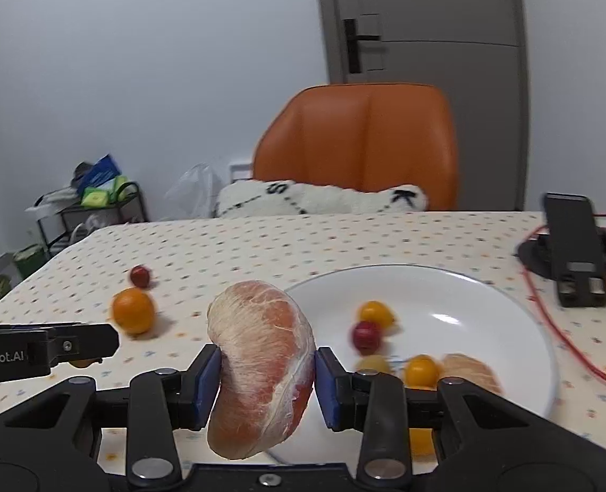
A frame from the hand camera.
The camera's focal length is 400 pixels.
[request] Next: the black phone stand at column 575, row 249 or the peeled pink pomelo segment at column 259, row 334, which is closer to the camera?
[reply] the peeled pink pomelo segment
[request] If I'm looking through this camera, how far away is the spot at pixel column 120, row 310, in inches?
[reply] 12.5 inches
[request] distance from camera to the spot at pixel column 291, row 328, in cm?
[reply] 13.4 centimeters
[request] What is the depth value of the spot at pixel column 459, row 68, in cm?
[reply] 148.0 centimeters
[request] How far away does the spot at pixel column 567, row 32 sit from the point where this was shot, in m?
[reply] 0.996 meters
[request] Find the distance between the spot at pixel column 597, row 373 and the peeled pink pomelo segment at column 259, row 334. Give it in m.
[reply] 0.253 meters
